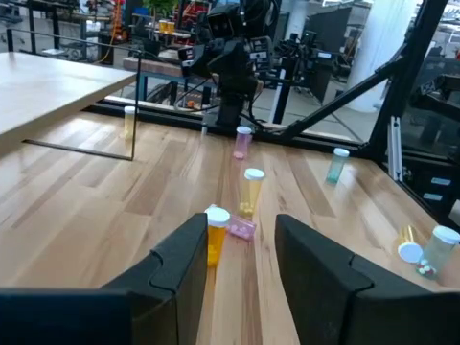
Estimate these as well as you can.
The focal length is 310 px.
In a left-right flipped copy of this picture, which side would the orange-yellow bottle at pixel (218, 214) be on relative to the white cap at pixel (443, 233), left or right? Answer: right
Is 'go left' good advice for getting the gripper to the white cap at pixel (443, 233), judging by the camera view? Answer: no
